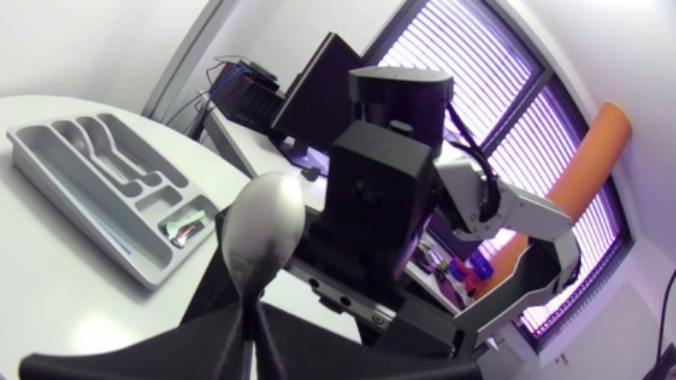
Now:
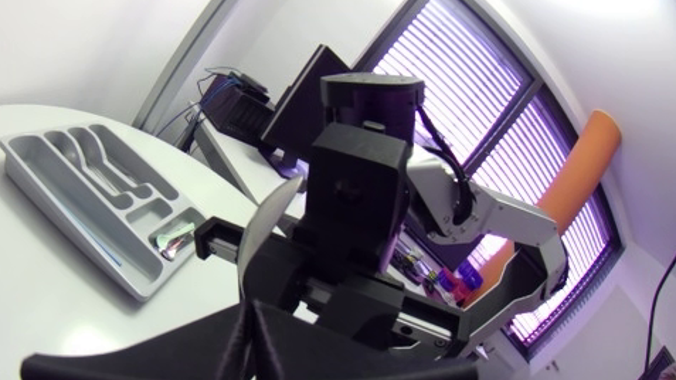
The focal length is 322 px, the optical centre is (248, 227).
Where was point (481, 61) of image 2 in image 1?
[491, 50]
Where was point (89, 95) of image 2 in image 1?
[98, 85]
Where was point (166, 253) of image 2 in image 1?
[176, 240]
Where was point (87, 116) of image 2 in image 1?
[95, 106]
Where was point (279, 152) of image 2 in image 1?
[290, 140]
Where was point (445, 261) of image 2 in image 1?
[456, 251]
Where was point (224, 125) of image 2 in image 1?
[234, 113]
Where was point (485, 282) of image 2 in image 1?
[496, 273]
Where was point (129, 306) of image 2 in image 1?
[139, 294]
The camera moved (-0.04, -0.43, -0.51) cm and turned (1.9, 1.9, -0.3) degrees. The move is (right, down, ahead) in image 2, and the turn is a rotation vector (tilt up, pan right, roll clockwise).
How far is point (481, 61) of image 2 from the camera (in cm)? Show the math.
In image 1: (491, 50)
Lens distortion: too large to triangulate
Depth ≈ 174.3 cm
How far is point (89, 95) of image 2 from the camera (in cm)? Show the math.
In image 1: (98, 85)
Lens distortion: too large to triangulate
Depth ≈ 89.7 cm
